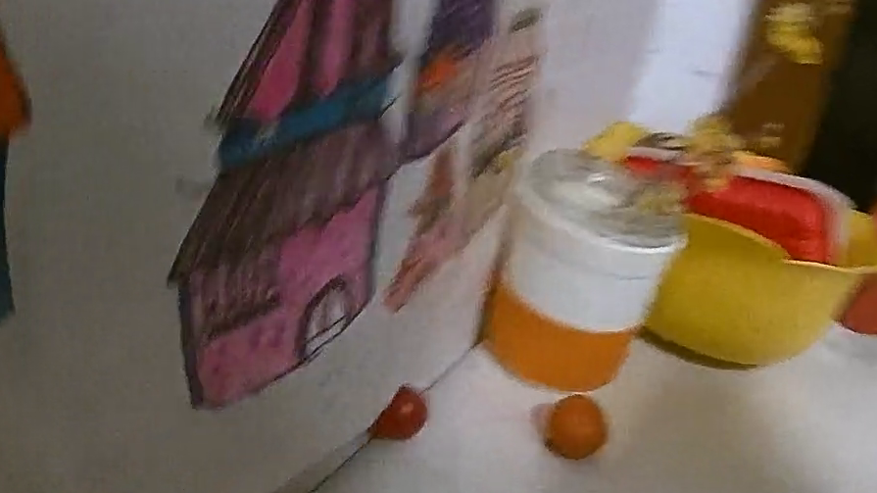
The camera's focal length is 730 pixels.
- If you resized a life-size image of the cup to match the actual dimensions of the orange fruit near (575, 427), would you be shrinking it?
- Yes
- Which would be less likely to stick out past the edges of a small coaster if placed on it, the cup or the orange fruit near (575, 427)?
- The orange fruit
- In normalised coordinates running from -1 at the left edge to +1 at the right edge, is the cup's horizontal coordinate negative or positive?
- Positive
- Would taping a card over the left half of the image leave the cup mostly uncovered?
- Yes
- A hand reaching in from which edge of the photo is more likely to knock the orange fruit near (575, 427), right or left?
- Right
